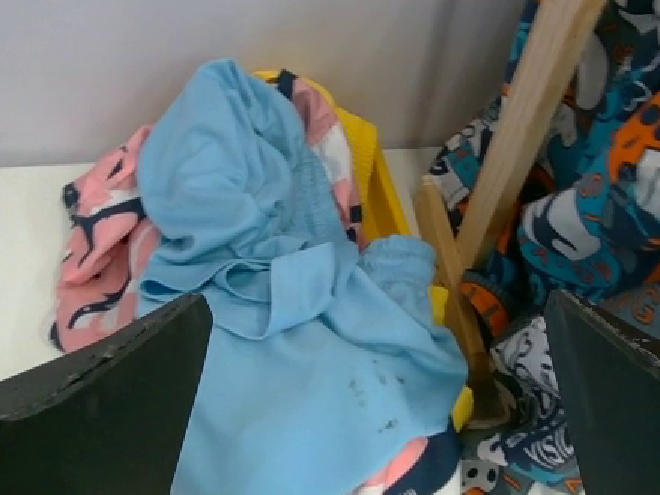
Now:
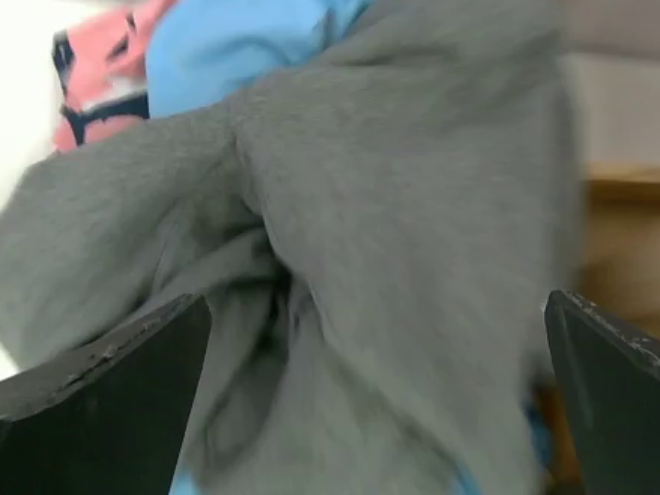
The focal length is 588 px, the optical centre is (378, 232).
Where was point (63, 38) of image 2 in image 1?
[70, 186]
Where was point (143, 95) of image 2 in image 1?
[137, 198]
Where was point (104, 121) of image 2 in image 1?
[108, 218]
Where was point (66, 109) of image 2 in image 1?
[78, 218]
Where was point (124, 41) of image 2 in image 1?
[119, 162]
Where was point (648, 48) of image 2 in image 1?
hidden
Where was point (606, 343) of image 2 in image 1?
on the gripper
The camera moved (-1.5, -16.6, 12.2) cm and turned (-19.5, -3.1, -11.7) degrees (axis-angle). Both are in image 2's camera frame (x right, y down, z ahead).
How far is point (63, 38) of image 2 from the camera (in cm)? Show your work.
Match in image 1: (70, 186)
Lens distortion: small
With the camera's turn undone = (70, 186) rotated by (19.5, 3.1, 11.7) degrees = (117, -90)
Disparity in y = -90 - 38 = -128 px
Pixels from centre = -90 - 232 = -322 px
Depth = (focal length · move down - pixels from centre · move ahead) / disparity = (588 · (-16.6) - (-322) · 12.2) / (-128) = (-9760.8 - (-3928.4)) / (-128) = -5832.4 / (-128) = 45.6 cm
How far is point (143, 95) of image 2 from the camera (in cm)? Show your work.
Match in image 1: (137, 198)
Lens distortion: small
With the camera's turn undone = (137, 198) rotated by (19.5, 3.1, 11.7) degrees = (186, -62)
Disparity in y = -62 - 95 = -157 px
Pixels from centre = -62 - 232 = -294 px
Depth = (focal length · move down - pixels from centre · move ahead) / disparity = (588 · (-16.6) - (-294) · 12.2) / (-157) = (-9760.8 - (-3586.8)) / (-157) = -6174 / (-157) = 39.3 cm
